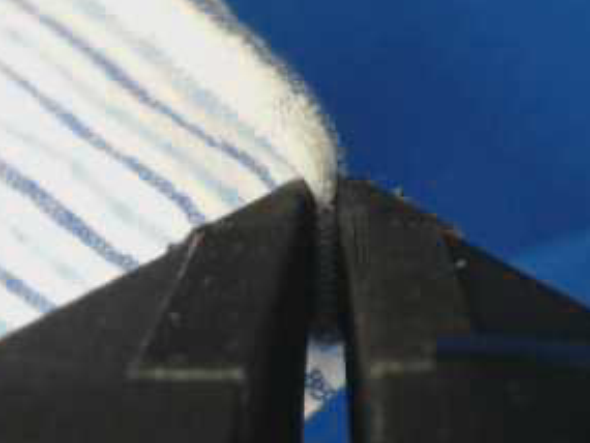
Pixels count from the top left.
I want to know how far the spot at <342, 46> is from the camera. Answer: Approximately 33.0 cm.
Checking: how far is the spot at <326, 52> from the spot at <342, 46>? Answer: Approximately 0.4 cm.
what is distance of the spot at <119, 237> to the camera Answer: Approximately 30.3 cm.
Compute the depth of the spot at <110, 131> in camera coordinates. Answer: Approximately 30.6 cm.
What's the depth of the spot at <305, 87> in this frame? Answer: Approximately 32.6 cm.
i need the depth for the spot at <348, 54> Answer: Approximately 32.9 cm.
Give me the depth of the spot at <326, 52>. Answer: Approximately 33.0 cm.
